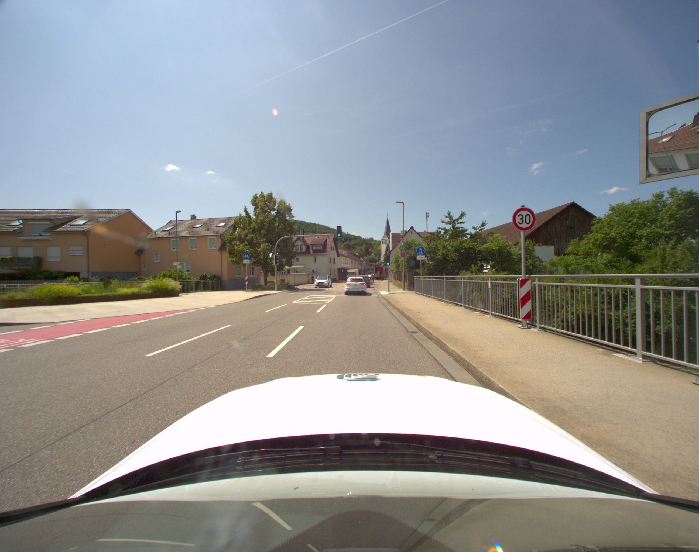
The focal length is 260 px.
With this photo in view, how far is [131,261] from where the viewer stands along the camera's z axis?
32893mm

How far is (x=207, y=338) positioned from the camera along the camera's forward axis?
21.1ft

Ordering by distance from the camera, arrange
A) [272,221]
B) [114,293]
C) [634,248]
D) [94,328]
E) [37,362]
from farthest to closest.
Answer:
1. [272,221]
2. [634,248]
3. [114,293]
4. [94,328]
5. [37,362]

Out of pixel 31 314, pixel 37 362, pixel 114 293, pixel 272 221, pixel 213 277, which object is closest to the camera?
pixel 37 362

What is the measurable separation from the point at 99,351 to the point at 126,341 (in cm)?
94

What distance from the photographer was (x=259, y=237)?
30.1 m

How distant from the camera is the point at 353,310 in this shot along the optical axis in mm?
11513

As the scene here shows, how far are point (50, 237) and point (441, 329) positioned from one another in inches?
1650

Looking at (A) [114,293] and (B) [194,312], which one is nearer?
(B) [194,312]

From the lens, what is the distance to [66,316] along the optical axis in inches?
384

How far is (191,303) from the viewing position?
14459mm

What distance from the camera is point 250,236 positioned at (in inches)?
1063

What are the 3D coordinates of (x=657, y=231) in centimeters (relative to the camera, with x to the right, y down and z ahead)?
(1920, -270, 1660)

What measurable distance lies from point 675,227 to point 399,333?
21.5 meters

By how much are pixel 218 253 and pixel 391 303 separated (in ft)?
84.8

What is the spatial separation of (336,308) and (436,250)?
15106mm

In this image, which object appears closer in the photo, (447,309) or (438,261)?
(447,309)

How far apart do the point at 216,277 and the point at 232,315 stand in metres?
23.3

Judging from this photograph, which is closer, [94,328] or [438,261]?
[94,328]

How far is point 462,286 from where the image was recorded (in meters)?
10.9

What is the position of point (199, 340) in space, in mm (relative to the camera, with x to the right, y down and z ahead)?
(-3675, 1541, 6186)

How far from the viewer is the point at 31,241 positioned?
93.9ft

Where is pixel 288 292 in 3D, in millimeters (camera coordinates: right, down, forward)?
(-5985, 1612, 23840)
